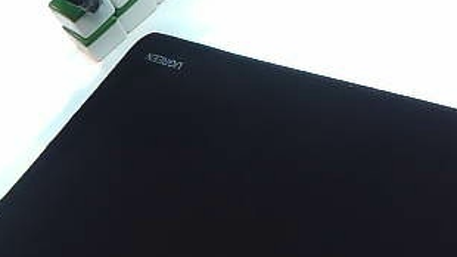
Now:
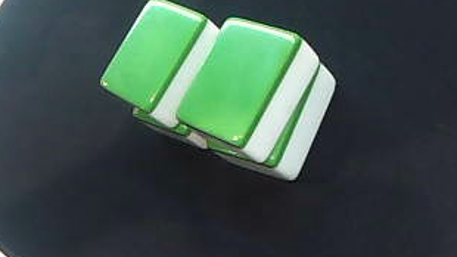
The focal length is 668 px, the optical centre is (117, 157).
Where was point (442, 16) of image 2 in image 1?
out of view
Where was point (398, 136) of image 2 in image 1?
out of view
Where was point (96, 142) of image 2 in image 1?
out of view
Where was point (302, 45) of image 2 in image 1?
out of view
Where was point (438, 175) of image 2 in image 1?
out of view
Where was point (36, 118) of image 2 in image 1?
out of view
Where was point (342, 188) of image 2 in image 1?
out of view
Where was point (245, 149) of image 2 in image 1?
out of view
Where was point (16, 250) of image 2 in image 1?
out of view
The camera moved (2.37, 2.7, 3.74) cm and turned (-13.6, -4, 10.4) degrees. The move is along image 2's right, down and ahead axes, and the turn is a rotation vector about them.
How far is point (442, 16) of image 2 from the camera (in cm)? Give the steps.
Same point in image 1: out of view, so can't triangulate
Estimated depth ≈ 24.5 cm
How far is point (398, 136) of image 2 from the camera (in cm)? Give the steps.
Same point in image 1: out of view, so can't triangulate
Estimated depth ≈ 24.0 cm
